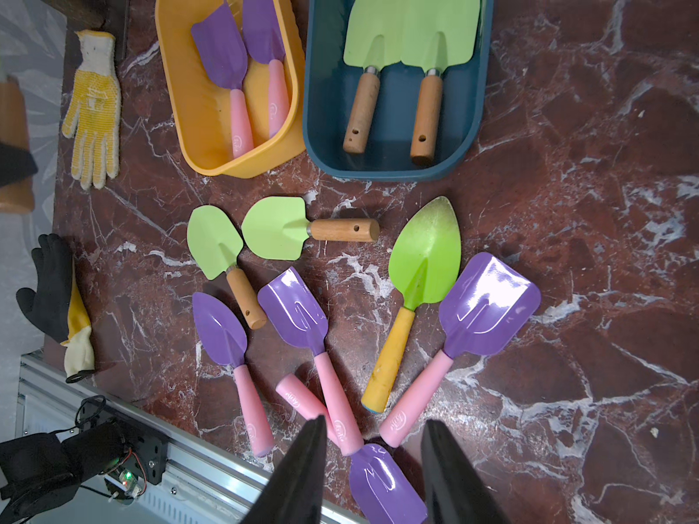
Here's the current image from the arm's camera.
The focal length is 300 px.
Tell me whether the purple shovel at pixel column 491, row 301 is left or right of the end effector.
right
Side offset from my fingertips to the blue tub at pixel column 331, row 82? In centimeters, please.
4.8 cm to the left
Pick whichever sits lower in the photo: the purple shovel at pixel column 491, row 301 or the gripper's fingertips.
the gripper's fingertips
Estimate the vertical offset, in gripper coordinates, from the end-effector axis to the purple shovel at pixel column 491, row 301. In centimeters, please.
6.5 cm down
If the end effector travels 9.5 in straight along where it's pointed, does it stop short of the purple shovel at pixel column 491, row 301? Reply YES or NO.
NO
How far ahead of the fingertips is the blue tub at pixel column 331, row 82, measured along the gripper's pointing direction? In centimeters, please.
30.3 cm
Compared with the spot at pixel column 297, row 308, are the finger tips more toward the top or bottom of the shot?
bottom
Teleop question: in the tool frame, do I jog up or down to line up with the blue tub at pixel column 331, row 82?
up
